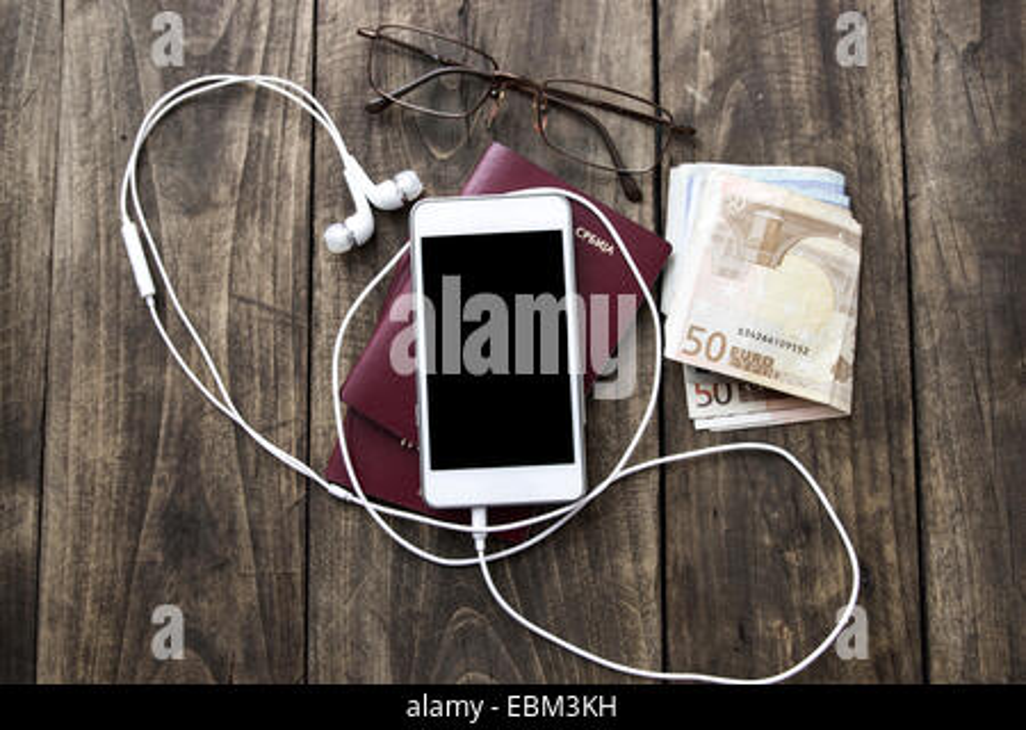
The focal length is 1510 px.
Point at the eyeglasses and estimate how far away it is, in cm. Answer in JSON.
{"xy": [552, 101], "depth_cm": 65.9}
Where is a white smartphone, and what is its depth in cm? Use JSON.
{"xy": [498, 352], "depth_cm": 63.0}
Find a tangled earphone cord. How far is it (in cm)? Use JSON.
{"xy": [347, 320], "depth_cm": 64.7}
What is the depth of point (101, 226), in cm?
65.8
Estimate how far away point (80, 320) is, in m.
0.654
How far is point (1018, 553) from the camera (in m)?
0.648
